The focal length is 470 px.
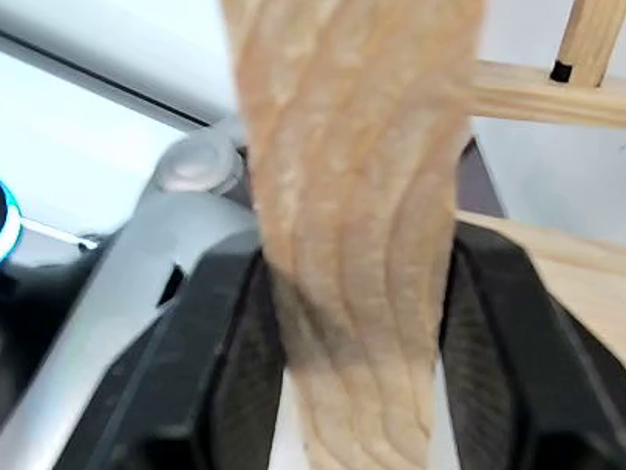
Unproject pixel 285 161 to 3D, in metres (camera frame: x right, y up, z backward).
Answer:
(-0.004, 0.010, -0.065)

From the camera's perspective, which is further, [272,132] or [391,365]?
[391,365]

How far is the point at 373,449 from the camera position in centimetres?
10.0

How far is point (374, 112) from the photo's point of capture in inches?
2.48

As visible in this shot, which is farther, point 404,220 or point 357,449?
point 357,449

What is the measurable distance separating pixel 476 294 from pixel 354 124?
0.029m

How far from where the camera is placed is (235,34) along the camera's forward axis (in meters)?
0.061

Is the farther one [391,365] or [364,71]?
[391,365]

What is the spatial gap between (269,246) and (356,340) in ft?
0.079

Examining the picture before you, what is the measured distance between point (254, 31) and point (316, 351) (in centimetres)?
5.3

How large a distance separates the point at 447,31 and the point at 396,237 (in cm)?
2.9

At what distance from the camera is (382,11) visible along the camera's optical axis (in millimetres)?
59

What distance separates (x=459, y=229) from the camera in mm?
74

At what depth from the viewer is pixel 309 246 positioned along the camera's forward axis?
71mm

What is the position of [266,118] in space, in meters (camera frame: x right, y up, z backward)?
(-0.006, 0.016, -0.064)

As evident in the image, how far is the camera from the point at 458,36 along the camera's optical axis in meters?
0.060

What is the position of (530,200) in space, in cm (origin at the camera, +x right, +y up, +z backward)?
(20.7, 3.3, -43.3)

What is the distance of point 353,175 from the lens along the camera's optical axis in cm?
6.5

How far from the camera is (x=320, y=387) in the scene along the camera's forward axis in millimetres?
88

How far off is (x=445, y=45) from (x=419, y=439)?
0.079m
